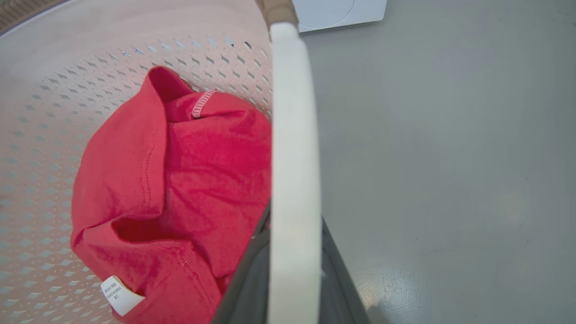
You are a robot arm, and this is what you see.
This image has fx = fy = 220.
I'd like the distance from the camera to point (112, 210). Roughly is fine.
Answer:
6in
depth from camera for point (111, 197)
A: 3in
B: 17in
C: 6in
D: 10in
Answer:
C: 6in
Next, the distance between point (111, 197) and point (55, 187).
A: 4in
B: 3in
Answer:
A: 4in
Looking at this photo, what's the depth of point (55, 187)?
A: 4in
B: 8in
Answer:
B: 8in
